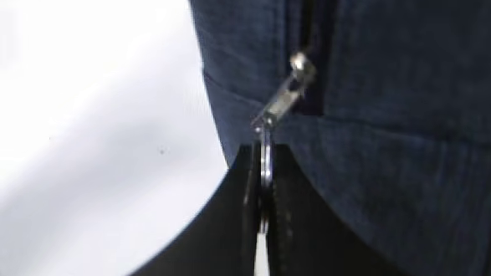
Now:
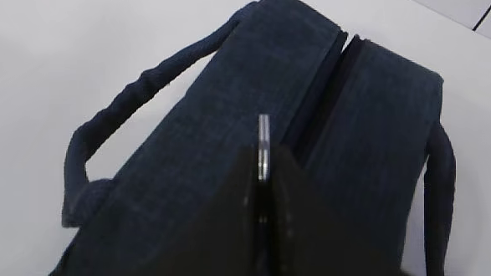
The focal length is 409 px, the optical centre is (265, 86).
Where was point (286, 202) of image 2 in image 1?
on the gripper
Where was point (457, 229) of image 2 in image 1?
out of view
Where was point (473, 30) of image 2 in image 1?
out of view
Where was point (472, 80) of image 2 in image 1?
out of view
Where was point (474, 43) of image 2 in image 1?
out of view
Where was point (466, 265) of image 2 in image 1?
out of view
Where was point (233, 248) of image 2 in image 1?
on the gripper
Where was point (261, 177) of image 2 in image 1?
on the gripper
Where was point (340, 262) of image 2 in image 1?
on the gripper
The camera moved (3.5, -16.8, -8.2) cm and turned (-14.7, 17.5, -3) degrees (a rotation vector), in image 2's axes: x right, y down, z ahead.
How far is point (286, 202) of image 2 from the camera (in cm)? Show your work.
Same point in image 1: it moves with the camera, so can't triangulate
Depth by eye ≈ 8.6 cm
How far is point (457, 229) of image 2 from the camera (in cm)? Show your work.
Same point in image 1: out of view, so can't triangulate
Depth by eye ≈ 35.8 cm
